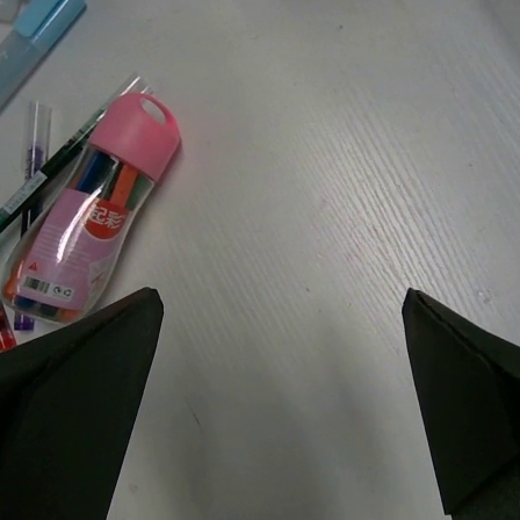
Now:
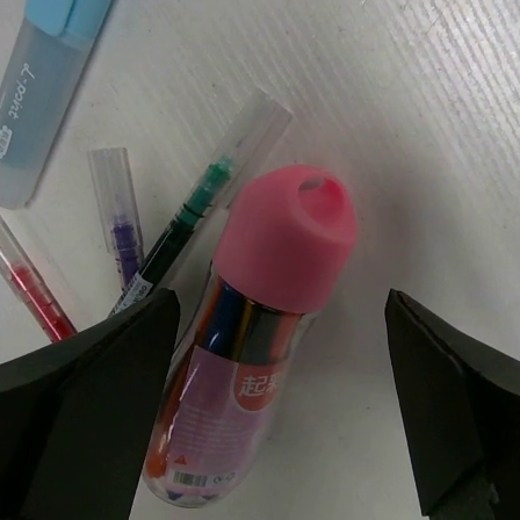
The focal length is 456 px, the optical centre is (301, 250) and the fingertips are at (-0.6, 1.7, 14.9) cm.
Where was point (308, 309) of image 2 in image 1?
[147, 169]
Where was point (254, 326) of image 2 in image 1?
[109, 172]
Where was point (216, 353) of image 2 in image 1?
[79, 190]
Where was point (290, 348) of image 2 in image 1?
[134, 204]
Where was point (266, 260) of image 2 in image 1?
[122, 129]
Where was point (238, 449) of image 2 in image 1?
[79, 267]
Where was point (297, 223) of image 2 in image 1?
[145, 112]
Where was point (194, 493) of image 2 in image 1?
[37, 298]
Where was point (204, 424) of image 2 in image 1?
[57, 238]
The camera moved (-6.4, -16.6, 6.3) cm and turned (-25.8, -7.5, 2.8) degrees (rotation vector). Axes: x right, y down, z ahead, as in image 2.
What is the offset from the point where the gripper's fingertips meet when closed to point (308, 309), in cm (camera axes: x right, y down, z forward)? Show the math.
In image 1: (147, 169)
Lens distortion: small
Corrected for the turn = (147, 169) rotated by (25.8, 7.5, -2.8) degrees = (178, -62)
Shift in y = -62 − 309 = -371 px
Pixels from centre = -62 − 250 = -312 px
Depth = (focal length × move down − pixels from centre × move ahead) ÷ shift = (456 × (-16.6) − (-312) × 6.3) ÷ (-371) = (-7569.6 − (-1965.6)) ÷ (-371) = -5604 ÷ (-371) = 15.1 cm
Right of the camera = (x − centre x) × depth ÷ focal length = (308 − 301) × 15.1 ÷ 456 = 0.2 cm
Down from the camera = (y − centre y) × depth ÷ focal length = (309 − 250) × 15.1 ÷ 456 = 2.0 cm
From the fingertips = (right, down, depth) − fingertips = (0.2, 2.0, 15.1) − (-0.6, 1.7, 14.9) = (0.8, 0.3, 0.2) cm
Between the fingers? yes
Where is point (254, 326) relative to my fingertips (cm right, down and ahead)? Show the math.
In image 1: (109, 172)
Lens distortion: small
Corrected for the turn = (109, 172) rotated by (25.8, 7.5, -2.8) degrees = (137, -54)
Shift in y = -54 − 326 = -380 px
Pixels from centre = -54 − 250 = -304 px
Depth = (focal length × move down − pixels from centre × move ahead) ÷ shift = (456 × (-16.6) − (-304) × 6.3) ÷ (-380) = (-7569.6 − (-1915.2)) ÷ (-380) = -5654.4 ÷ (-380) = 14.9 cm
Right of the camera = (x − centre x) × depth ÷ focal length = (254 − 301) × 14.9 ÷ 456 = -1.5 cm
Down from the camera = (y − centre y) × depth ÷ focal length = (326 − 250) × 14.9 ÷ 456 = 2.5 cm
From the fingertips = (right, down, depth) − fingertips = (-1.5, 2.5, 14.9) − (-0.6, 1.7, 14.9) = (-0.9, 0.8, 0.0) cm
Between the fingers? yes
